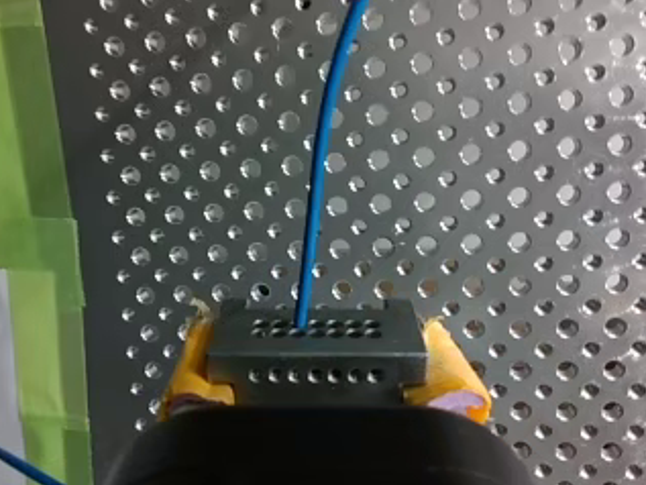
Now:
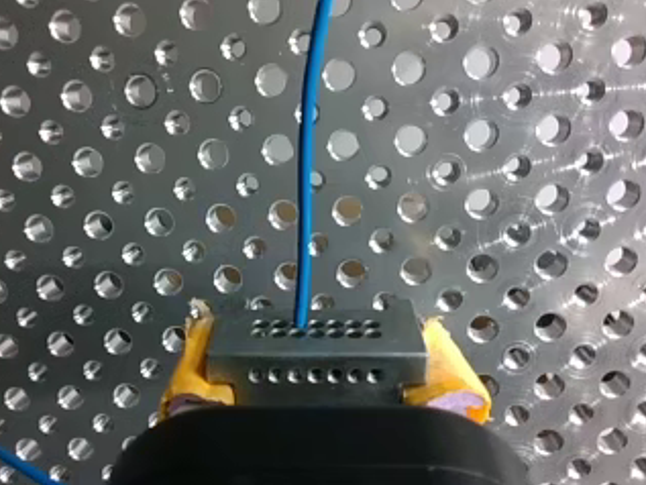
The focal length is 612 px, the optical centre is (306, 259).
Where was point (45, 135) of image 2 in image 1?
[314, 271]
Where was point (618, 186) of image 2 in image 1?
out of view
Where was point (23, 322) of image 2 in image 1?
hidden
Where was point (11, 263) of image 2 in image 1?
hidden
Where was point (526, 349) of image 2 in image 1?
[643, 427]
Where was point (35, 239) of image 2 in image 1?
hidden
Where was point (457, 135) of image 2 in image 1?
[598, 282]
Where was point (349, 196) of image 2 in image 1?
[521, 318]
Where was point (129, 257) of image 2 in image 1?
hidden
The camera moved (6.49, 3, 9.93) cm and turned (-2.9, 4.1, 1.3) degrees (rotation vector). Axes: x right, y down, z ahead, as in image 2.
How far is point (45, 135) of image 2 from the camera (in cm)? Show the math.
Same point in image 1: (314, 271)
Lens distortion: small
With the camera's turn undone = (314, 271) rotated by (2.9, -4.1, -1.3) degrees = (270, 240)
Shift in x = 270 - 45 = 225 px
Pixels from centre = 270 - 306 = -36 px
Depth = (focal length * move right - pixels from centre * move ahead) / shift = (612 * 6.49 - (-36) * 9.93) / 225 = (3971.88 - (-357.48)) / 225 = 4329.36 / 225 = 19.2 cm
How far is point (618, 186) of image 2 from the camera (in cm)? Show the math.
Same point in image 1: out of view, so can't triangulate
Depth by eye ≈ 18.0 cm
